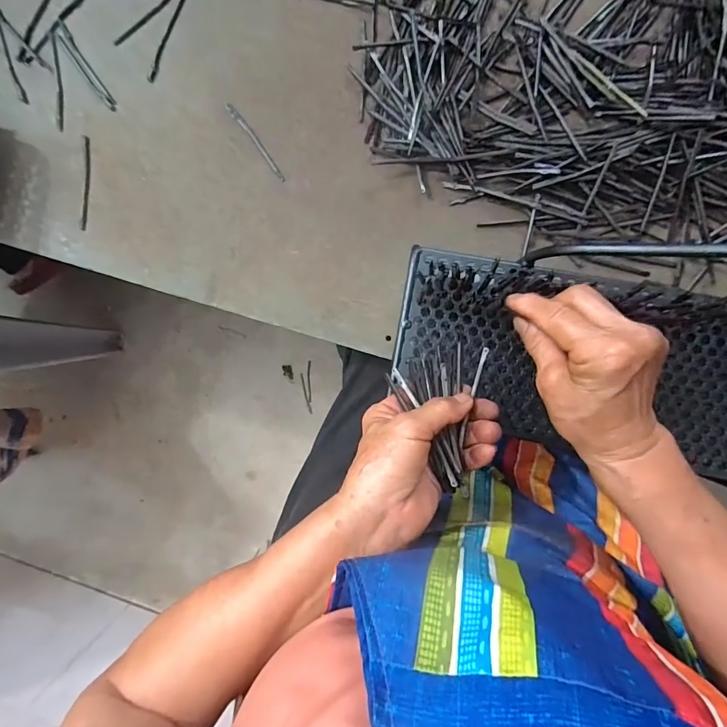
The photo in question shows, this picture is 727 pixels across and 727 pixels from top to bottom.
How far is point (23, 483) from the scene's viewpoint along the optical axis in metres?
1.052

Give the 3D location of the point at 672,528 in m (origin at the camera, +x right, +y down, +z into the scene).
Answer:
(0.189, 0.101, 0.252)

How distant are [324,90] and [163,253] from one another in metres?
0.240

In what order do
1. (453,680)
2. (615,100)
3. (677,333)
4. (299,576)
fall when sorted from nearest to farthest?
(453,680) → (299,576) → (677,333) → (615,100)

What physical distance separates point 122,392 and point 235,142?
0.838 meters

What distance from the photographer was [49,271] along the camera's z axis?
940 millimetres

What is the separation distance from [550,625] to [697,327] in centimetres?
27.5

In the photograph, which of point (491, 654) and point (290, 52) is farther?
point (290, 52)

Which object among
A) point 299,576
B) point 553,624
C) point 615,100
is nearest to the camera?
point 553,624

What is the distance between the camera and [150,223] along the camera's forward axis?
44.2 cm

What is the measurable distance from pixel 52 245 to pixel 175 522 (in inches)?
29.98

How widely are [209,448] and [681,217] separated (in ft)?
3.244

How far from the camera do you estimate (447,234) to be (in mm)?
424

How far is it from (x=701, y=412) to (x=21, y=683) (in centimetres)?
111.7

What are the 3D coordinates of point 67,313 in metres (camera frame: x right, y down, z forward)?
(-0.725, -0.124, 1.008)

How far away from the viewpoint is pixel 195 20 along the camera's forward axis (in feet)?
1.394

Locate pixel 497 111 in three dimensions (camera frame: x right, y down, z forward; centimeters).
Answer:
(13.2, -24.9, 40.6)

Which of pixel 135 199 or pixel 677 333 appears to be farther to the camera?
pixel 135 199

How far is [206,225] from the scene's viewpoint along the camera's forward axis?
17.21 inches

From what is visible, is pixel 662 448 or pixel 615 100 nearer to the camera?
pixel 662 448

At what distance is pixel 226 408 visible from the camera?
1.013 meters

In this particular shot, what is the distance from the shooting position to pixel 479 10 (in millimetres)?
408

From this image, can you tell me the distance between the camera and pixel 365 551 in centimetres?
25.8
